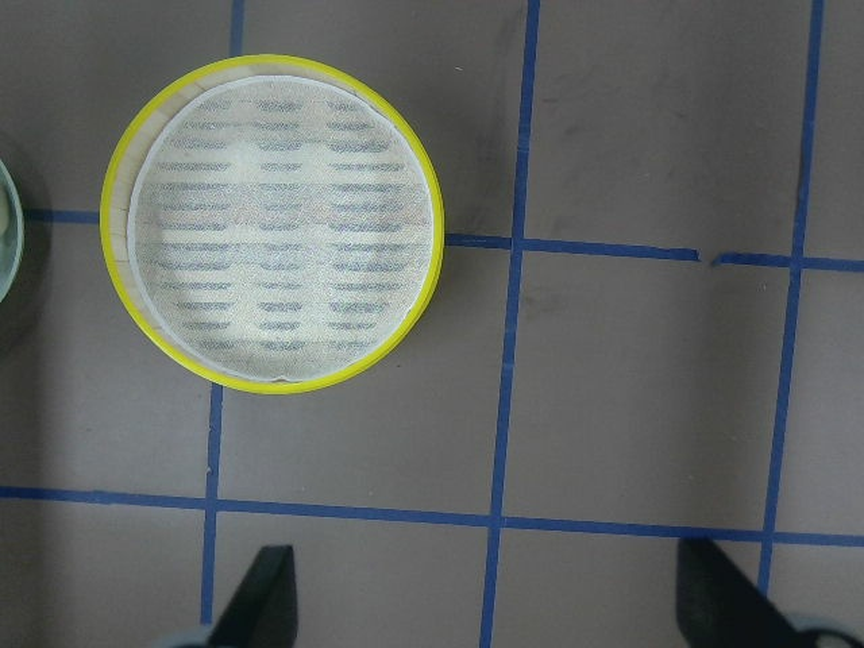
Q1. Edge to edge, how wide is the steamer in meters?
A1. 0.231

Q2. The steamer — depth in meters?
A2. 0.427

